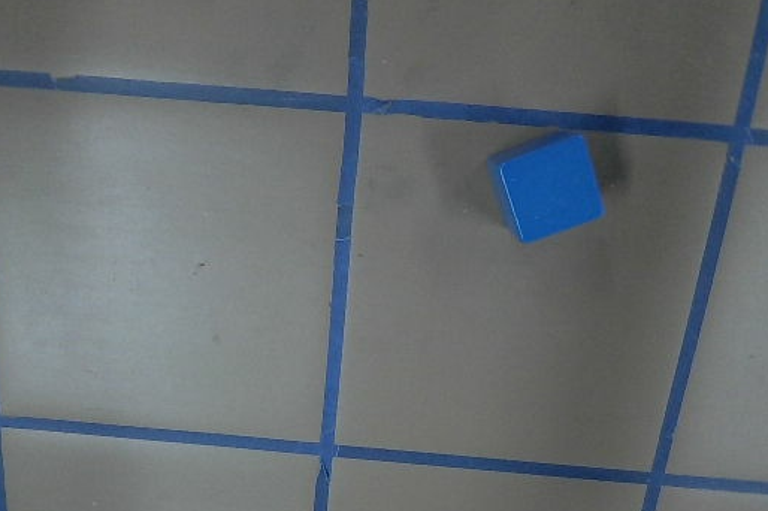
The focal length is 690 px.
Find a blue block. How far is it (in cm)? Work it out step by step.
Position in the image: (544, 180)
Endpoints: (500, 200), (593, 173)
Size in the image = √((593 − 500)² + (200 − 173)²) = 97 px
Actual size ≈ 5.3 cm
Distance = focal length × actual size ÷ size in the image = 690 × 5.3 ÷ 97 = 37.7 cm
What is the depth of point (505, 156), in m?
0.41
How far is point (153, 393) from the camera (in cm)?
49.8
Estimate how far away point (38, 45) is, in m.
0.43
